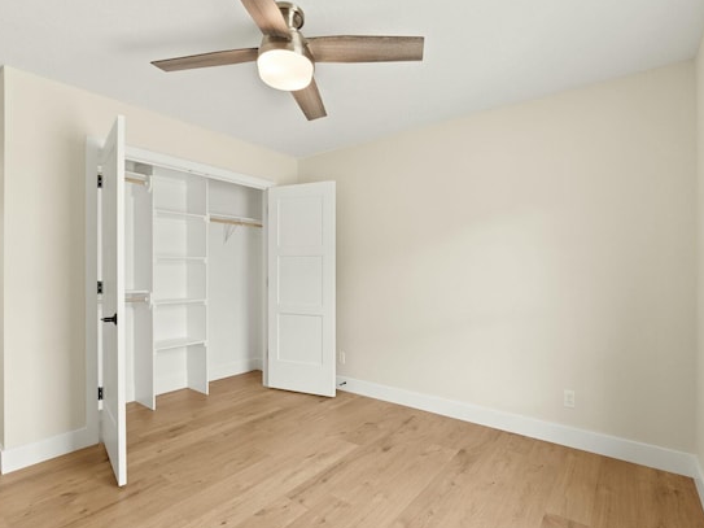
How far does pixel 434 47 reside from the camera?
7.17 ft

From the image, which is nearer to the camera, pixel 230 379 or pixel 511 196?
pixel 511 196

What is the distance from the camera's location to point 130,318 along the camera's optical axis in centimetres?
374

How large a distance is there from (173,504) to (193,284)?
242 centimetres

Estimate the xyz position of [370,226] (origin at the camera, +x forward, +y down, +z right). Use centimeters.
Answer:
(379, -37, 18)

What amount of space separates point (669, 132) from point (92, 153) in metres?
3.82

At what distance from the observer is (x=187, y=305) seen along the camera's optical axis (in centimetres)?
414

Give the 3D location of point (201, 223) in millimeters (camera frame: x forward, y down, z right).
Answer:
(3981, -416, -1551)

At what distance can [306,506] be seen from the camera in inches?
80.0

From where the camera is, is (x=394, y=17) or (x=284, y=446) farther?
(x=284, y=446)

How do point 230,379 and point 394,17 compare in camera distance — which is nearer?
point 394,17

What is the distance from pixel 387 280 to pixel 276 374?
1.52m

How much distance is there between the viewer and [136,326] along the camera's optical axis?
3.68m

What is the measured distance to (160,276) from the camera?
3.99 m

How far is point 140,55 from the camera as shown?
230 cm

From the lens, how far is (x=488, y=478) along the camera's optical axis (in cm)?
230

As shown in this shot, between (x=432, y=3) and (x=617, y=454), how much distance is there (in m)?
2.91

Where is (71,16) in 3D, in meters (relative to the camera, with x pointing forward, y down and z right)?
(1.93, -1.24, -1.40)

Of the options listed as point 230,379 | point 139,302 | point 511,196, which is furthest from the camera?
point 230,379

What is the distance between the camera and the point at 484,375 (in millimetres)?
3069

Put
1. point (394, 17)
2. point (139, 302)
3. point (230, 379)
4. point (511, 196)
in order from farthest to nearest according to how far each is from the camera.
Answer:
point (230, 379), point (139, 302), point (511, 196), point (394, 17)

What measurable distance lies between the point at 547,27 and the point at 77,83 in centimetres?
298

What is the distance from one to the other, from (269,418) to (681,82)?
373 cm
